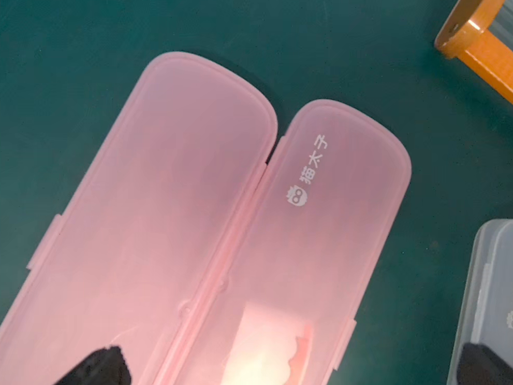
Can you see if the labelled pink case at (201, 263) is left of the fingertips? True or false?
True
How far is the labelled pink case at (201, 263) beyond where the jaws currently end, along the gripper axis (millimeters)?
73mm
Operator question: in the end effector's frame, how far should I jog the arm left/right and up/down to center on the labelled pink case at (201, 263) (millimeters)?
47mm left; 38mm down
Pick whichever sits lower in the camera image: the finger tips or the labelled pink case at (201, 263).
The finger tips
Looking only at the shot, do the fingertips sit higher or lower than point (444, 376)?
Higher
